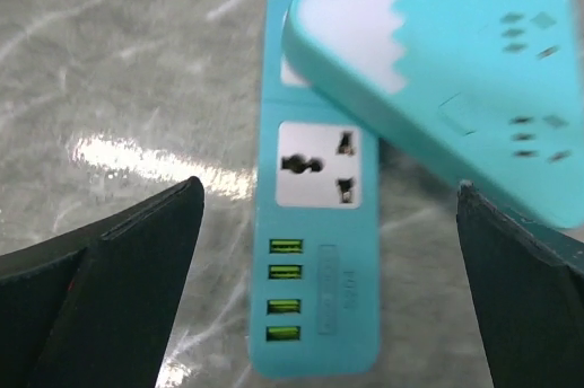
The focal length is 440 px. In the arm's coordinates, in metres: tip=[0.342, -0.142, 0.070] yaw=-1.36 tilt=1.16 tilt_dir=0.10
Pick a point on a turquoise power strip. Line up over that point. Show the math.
Turquoise power strip: pixel (316, 250)
Spot straight below the gripper: (316, 202)
Error right in the picture ≈ 0.000 m
Error up in the picture ≈ -0.018 m
Picture right, in the arm's axes = (cos(yaw), sin(yaw)) = (cos(-1.36), sin(-1.36)) = (0.209, -0.978)
Picture up, in the arm's axes = (-sin(yaw), cos(yaw)) = (0.978, 0.209)
Move = error right · picture right + error up · picture up = 0.000 · (0.209, -0.978) + (-0.018) · (0.978, 0.209) = (-0.018, -0.004) m
Target = tip + move = (0.342, -0.142) + (-0.018, -0.004) = (0.324, -0.146) m
Distance to move = √((-0.018)² + (-0.004)²) = 0.018 m
Lined up before moving (within 0.02 m)? 0.018 < 0.02, so yes
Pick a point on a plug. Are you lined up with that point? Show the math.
Plug: pixel (319, 155)
Spot straight below the gripper: (316, 202)
Error right in the picture ≈ 0.000 m
Error up in the picture ≈ 0.018 m
Picture right, in the arm's axes = (cos(yaw), sin(yaw)) = (cos(-1.36), sin(-1.36)) = (0.209, -0.978)
Picture up, in the arm's axes = (-sin(yaw), cos(yaw)) = (0.978, 0.209)
Move = error right · picture right + error up · picture up = 0.000 · (0.209, -0.978) + 0.018 · (0.978, 0.209) = (0.018, 0.004) m
Target = tip + move = (0.342, -0.142) + (0.018, 0.004) = (0.360, -0.138) m
Distance to move = √(0.018² + 0.004²) = 0.018 m
Lined up (within 0.02 m)? 0.018 < 0.02, so yes
